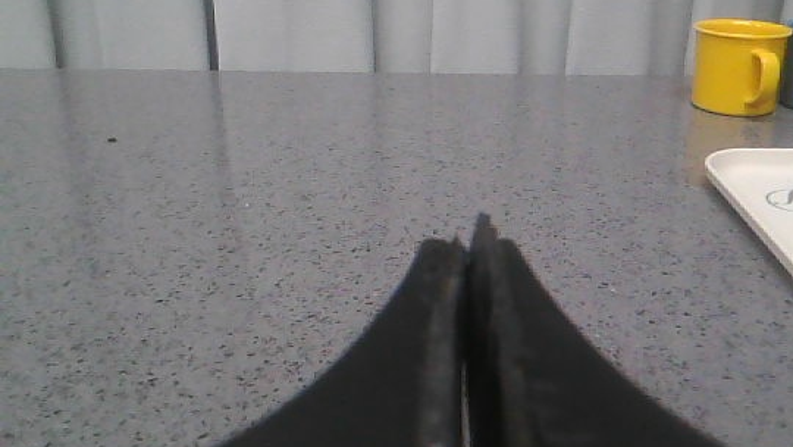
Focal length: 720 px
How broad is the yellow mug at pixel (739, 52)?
roughly 7.0 centimetres

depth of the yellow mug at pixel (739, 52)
roughly 57.2 centimetres

